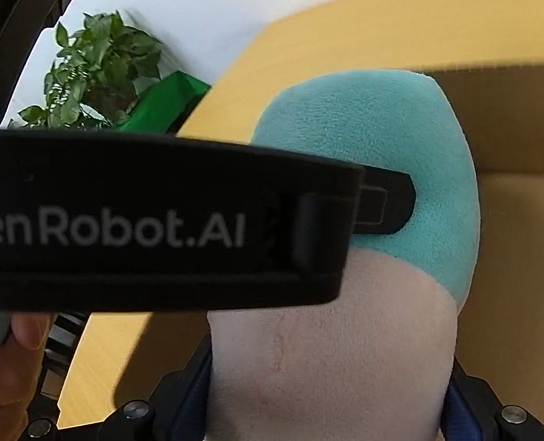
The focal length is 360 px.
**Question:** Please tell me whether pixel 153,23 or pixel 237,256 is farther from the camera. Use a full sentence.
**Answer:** Out of pixel 153,23 and pixel 237,256, the one further from the camera is pixel 153,23.

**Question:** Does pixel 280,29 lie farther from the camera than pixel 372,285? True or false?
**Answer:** True.

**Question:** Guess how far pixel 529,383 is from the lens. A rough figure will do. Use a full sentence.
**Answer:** The z-distance from the camera to pixel 529,383 is 105 mm.

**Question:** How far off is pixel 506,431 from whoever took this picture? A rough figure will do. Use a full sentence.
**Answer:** The camera is separated from pixel 506,431 by 58 mm.

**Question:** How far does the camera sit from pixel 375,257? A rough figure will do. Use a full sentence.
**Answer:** From the lens, pixel 375,257 is about 85 mm away.

